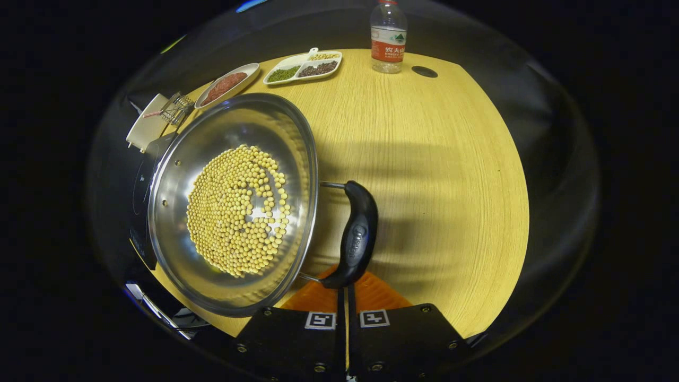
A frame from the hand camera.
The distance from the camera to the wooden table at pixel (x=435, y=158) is 18 cm.
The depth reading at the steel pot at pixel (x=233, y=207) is 19 cm.
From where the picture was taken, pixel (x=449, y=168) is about 18 cm away.
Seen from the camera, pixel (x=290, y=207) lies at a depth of 18 cm.
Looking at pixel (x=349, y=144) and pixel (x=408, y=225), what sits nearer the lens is pixel (x=408, y=225).
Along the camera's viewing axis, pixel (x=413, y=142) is 19 cm out.
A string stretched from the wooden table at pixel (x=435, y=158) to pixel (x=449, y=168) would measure 2 cm.
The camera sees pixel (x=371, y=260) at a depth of 16 cm.
